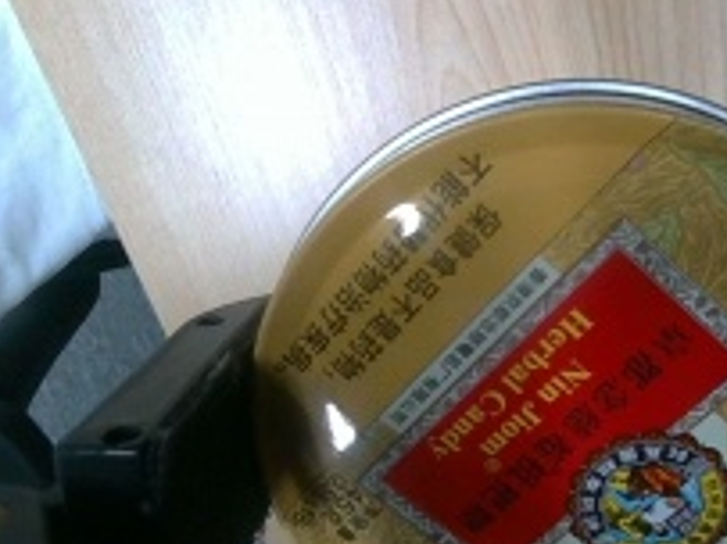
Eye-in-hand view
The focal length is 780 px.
Question: Need depth of the point at column 474, row 338 from the camera. Measure in cm. Round it. Write numbers in words.
Answer: Eight centimetres.

Question: Quick one: depth of the round gold candy tin at column 589, row 381 in cm? Round it. Write numbers in words.
Answer: Eight centimetres.

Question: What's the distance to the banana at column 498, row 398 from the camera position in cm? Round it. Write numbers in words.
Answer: Not in the image.

Question: Estimate how far from the lens the point at column 553, row 66 is. Measure in cm. Round it. Write numbers in words.
Answer: Twenty-four centimetres.

